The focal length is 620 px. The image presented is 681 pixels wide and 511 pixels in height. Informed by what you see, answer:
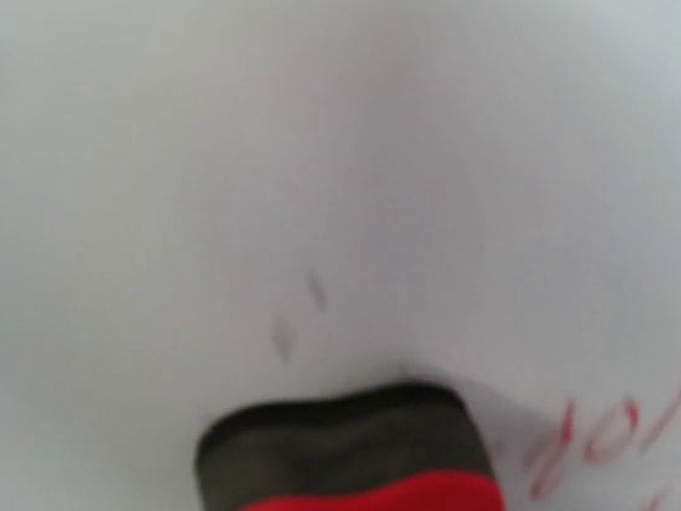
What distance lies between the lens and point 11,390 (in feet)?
0.22

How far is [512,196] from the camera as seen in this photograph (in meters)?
0.07

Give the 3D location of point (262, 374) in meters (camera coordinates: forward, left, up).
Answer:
(0.076, 0.010, -0.015)

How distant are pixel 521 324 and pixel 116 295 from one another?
2.03 inches

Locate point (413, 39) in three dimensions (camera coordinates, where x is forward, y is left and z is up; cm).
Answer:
(6.1, -0.7, 2.2)

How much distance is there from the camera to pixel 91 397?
0.07 metres

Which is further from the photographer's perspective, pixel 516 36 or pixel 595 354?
pixel 595 354

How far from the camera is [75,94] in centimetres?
5.5

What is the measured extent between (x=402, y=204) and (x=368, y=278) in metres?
0.01

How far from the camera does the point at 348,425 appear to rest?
0.08 meters

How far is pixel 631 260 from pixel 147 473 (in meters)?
0.07

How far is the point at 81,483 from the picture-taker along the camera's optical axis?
0.248 feet

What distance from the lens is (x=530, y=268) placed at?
0.08 meters

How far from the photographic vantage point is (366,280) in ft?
0.24

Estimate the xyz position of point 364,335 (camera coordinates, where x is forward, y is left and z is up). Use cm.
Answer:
(7.7, -0.3, -1.0)

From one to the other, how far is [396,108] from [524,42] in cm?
1.6

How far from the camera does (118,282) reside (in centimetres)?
6.6

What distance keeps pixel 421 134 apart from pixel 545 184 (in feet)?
0.06

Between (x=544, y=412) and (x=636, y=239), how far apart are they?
0.03 metres

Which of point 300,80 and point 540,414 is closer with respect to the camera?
point 300,80
